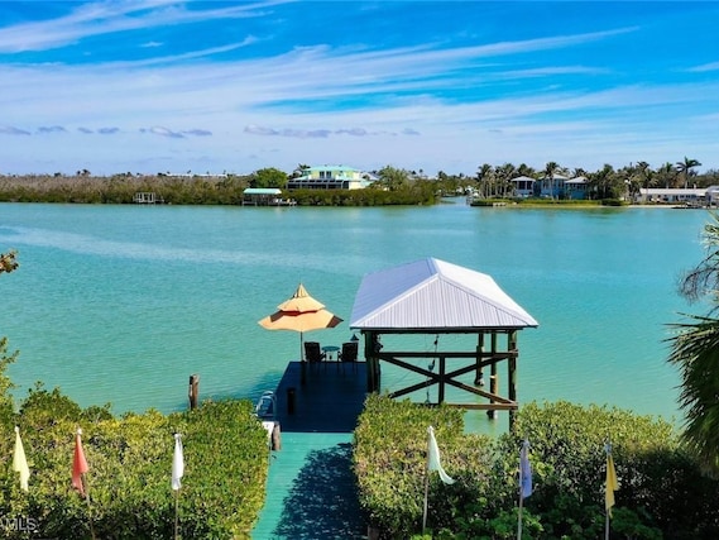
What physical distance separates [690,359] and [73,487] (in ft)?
21.7

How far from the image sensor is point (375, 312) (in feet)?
35.0

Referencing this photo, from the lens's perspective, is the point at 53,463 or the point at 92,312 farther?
the point at 92,312

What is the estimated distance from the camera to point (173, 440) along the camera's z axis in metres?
7.99

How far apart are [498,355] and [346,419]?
119 inches

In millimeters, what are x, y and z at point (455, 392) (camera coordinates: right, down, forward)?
(2291, 2927, 14982)

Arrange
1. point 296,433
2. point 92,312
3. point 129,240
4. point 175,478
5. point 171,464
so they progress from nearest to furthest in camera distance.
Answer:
point 175,478, point 171,464, point 296,433, point 92,312, point 129,240

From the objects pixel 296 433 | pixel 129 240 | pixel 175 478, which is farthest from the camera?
pixel 129 240

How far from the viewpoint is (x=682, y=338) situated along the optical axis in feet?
21.4

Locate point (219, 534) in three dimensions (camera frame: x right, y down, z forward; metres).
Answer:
(-1.44, 2.71, 6.42)

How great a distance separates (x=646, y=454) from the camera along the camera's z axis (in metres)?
7.61

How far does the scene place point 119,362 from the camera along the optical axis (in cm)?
1728

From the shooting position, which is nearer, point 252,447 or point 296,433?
point 252,447

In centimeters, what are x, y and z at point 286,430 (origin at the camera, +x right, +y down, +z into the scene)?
(-130, 284, 1107)

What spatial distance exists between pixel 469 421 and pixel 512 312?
356cm

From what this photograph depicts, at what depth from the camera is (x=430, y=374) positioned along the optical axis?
11.2 m

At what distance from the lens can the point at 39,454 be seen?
741cm

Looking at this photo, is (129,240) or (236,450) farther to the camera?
(129,240)

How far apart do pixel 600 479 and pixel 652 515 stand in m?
0.76

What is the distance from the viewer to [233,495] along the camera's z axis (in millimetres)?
6652

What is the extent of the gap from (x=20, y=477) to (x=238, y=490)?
220 cm

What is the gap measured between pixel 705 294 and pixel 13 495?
24.8 feet

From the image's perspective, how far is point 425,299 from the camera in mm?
10933
